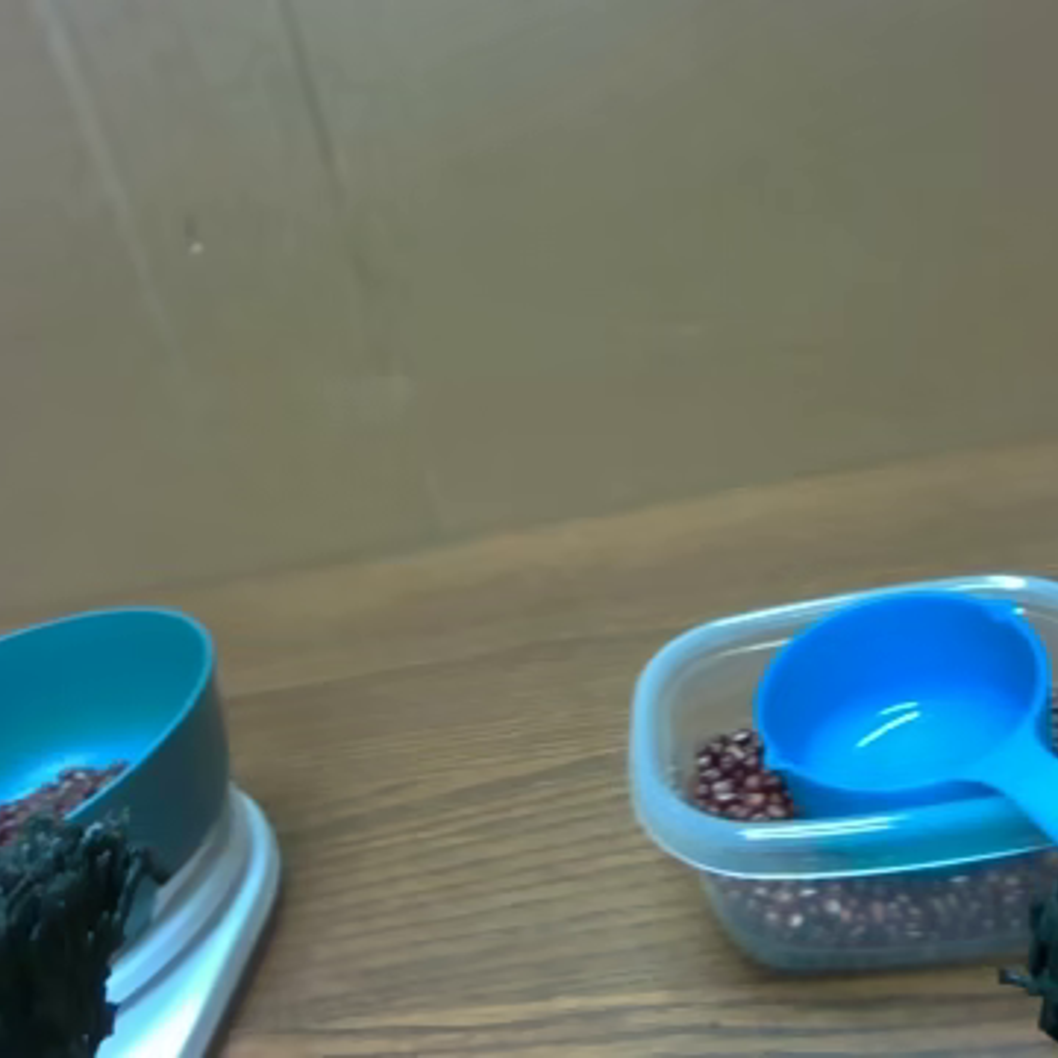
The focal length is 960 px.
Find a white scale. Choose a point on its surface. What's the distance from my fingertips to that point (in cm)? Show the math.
Where the fingertips would meet: at (595, 875), depth ≈ 9.5 cm
White scale: at (177, 971), depth ≈ 31.6 cm
Ahead = object depth - fingertip depth = 31.6 - 9.5 = 22.1 cm
Right of the fingertips ≈ -14.0 cm
Down from the fingertips ≈ 11.4 cm
Total distance = sqrt(ahead^2 + right^2 + down^2) = sqrt(22.1^2 + (-14.0)^2 + 11.4^2) = 28.5 cm
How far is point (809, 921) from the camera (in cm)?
27.5
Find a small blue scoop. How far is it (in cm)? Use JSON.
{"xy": [903, 700], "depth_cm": 32.7}
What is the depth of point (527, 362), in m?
0.612
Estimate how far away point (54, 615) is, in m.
0.691
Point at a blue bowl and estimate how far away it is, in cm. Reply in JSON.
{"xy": [86, 692], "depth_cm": 40.0}
